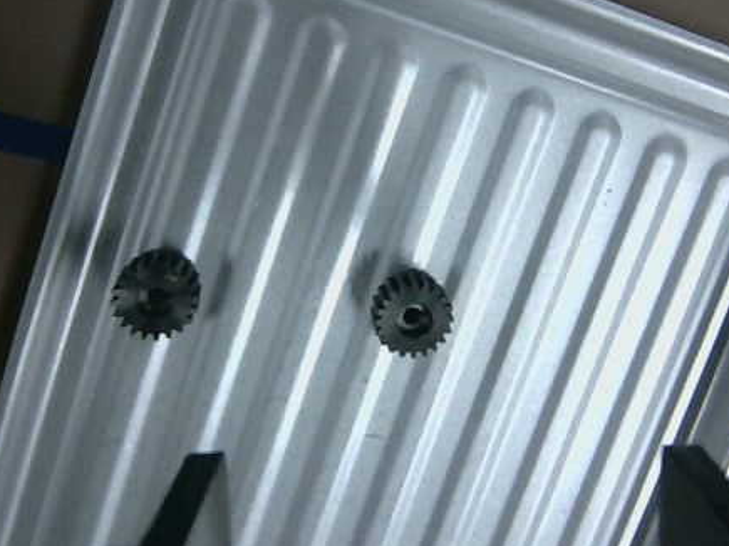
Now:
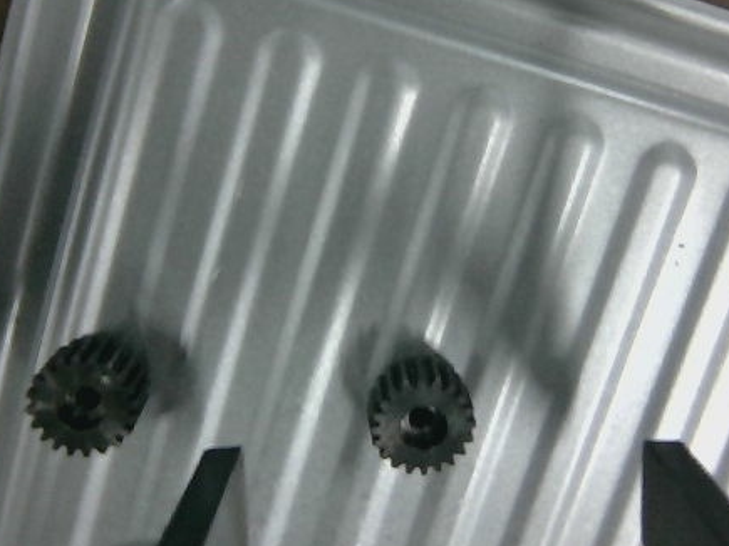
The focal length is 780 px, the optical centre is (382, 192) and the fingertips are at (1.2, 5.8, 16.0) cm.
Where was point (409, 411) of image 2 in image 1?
[403, 310]
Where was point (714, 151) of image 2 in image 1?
[635, 120]
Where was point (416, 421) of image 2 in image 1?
[408, 319]
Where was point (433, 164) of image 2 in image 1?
[426, 124]
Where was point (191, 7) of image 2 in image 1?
out of view
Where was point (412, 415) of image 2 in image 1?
[405, 314]
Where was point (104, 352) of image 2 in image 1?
[172, 260]
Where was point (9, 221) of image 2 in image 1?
[100, 158]
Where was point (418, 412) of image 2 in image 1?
[409, 312]
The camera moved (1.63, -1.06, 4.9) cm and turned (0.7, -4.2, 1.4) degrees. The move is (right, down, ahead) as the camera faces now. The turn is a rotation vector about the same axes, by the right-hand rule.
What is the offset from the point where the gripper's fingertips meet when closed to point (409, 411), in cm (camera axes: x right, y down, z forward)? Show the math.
Match in image 1: (403, 310)
Lens distortion: small
With the camera's turn undone = (403, 310) rotated by (-0.7, 4.2, -1.4) degrees = (464, 319)
Parallax in y = 319 − 411 = -92 px
Pixels from centre = 319 − 192 = 127 px
Depth = (focal length × move down − pixels from centre × move ahead) / parallax = (780 × (-1.06) − 127 × 4.9) / (-92) = (-826.8 − 622.3) / (-92) = -1449.1 / (-92) = 15.8 cm
Right of the camera = (x − centre x) × depth / focal length = (409 − 382) × 15.8 / 780 = 0.5 cm
Down from the camera = (y − centre y) × depth / focal length = (411 − 192) × 15.8 / 780 = 4.4 cm
From the fingertips = (right, down, depth) − fingertips = (0.5, 4.4, 15.8) − (1.2, 5.8, 16.0) = (-0.7, -1.4, -0.2) cm
Between the fingers? maybe
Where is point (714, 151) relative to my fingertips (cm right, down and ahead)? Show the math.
Match in image 1: (635, 120)
Lens distortion: small
With the camera's turn undone = (635, 120) rotated by (-0.7, 4.2, -1.4) degrees = (698, 121)
Parallax in y = 121 − 151 = -30 px
Pixels from centre = 121 − 192 = -71 px
Depth = (focal length × move down − pixels from centre × move ahead) / parallax = (780 × (-1.06) − (-71) × 4.9) / (-30) = (-826.8 − (-347.9)) / (-30) = -478.9 / (-30) = 16.0 cm
Right of the camera = (x − centre x) × depth / focal length = (714 − 382) × 16.0 / 780 = 6.8 cm
Down from the camera = (y − centre y) × depth / focal length = (151 − 192) × 16.0 / 780 = -0.8 cm
From the fingertips = (right, down, depth) − fingertips = (6.8, -0.8, 16.0) − (1.2, 5.8, 16.0) = (5.6, -6.6, 0.0) cm
Between the fingers? no
